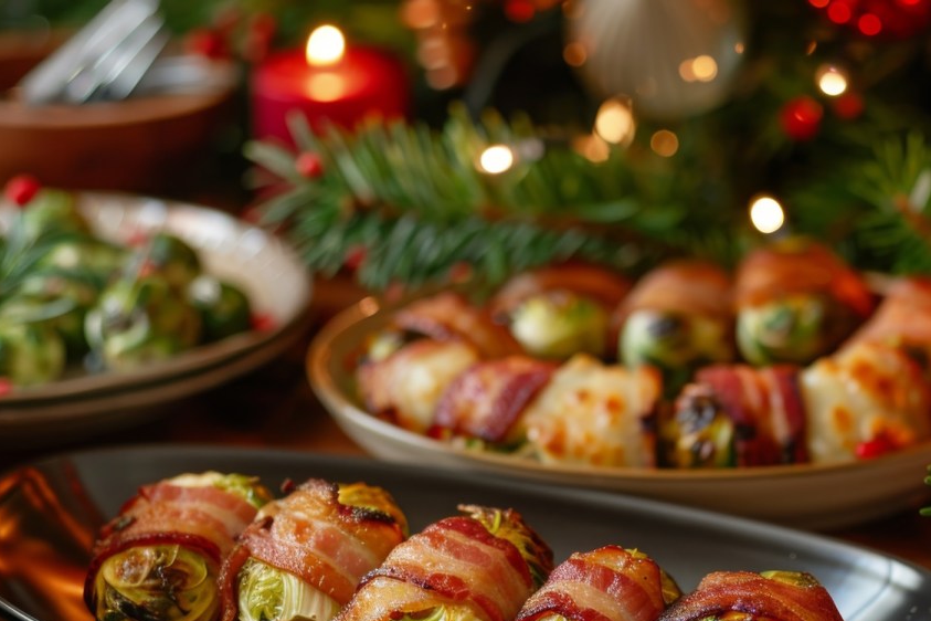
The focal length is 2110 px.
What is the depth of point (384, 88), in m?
0.88
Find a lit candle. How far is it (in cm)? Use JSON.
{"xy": [327, 86], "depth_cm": 86.2}
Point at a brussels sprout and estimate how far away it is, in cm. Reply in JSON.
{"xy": [298, 602], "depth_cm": 51.0}
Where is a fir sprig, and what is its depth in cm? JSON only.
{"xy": [475, 207], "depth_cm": 74.0}
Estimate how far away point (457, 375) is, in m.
0.65
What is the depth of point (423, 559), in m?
0.50
